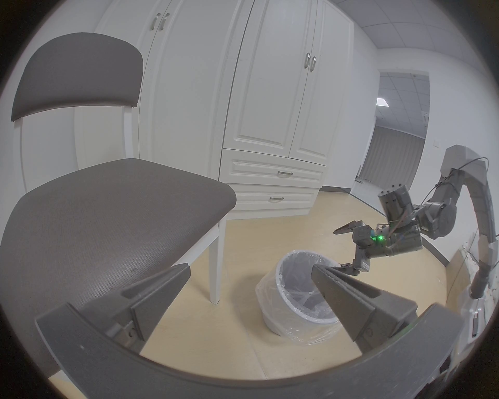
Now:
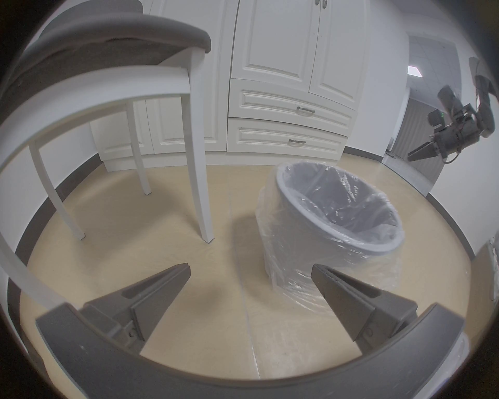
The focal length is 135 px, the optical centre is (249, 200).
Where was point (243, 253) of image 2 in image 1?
[244, 309]
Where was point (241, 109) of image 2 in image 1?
[230, 176]
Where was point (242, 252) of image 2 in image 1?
[243, 308]
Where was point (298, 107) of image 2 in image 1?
[278, 172]
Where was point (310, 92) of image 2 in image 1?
[289, 157]
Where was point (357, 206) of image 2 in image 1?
hidden
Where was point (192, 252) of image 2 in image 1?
[205, 313]
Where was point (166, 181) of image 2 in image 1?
hidden
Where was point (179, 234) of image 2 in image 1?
[189, 299]
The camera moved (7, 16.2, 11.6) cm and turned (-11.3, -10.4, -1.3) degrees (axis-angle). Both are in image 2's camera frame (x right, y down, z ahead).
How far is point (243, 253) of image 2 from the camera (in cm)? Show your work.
Match in image 1: (244, 309)
Lens distortion: too large to triangulate
Depth ≈ 35.2 cm
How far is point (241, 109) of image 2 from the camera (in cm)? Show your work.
Match in image 1: (230, 176)
Lens distortion: too large to triangulate
Depth ≈ 56.4 cm
